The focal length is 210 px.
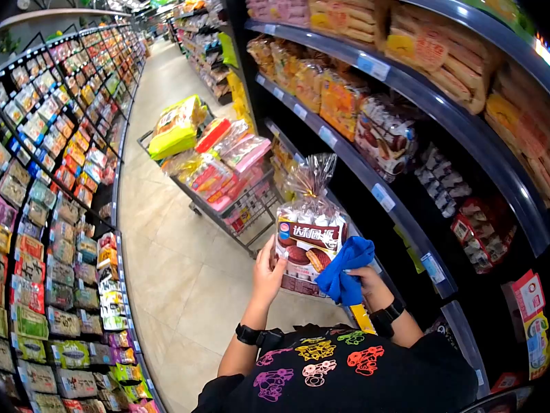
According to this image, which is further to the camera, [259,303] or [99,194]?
[99,194]

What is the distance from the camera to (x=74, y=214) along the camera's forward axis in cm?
122.0

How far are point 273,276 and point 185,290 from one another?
1.358 metres

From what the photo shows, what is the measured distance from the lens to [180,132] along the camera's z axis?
739mm

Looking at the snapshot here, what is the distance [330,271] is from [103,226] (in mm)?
2483

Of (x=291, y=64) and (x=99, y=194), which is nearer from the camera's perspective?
(x=291, y=64)

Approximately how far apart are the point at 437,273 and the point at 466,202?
0.181 meters

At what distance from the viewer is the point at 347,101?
49.2 centimetres

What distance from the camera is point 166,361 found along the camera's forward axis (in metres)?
1.171

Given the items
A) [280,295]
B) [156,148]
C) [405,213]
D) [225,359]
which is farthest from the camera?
[280,295]

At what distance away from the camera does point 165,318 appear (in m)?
1.329

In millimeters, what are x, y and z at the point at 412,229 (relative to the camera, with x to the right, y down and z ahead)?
(340, 57, 443)

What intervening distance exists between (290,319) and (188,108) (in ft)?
4.433

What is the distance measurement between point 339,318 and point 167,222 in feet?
5.349

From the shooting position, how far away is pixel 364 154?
20.88 inches

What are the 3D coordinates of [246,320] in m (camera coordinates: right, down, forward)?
(-0.054, 0.227, 0.378)

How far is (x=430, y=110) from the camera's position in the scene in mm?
248

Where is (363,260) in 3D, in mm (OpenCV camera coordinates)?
(161, 98, 353)

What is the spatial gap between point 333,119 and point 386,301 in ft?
1.737

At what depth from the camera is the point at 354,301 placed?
0.364 m

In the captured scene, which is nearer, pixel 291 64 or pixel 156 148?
pixel 291 64

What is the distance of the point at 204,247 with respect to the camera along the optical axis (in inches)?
63.49

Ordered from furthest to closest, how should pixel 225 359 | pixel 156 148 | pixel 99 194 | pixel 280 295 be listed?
pixel 99 194 → pixel 280 295 → pixel 156 148 → pixel 225 359
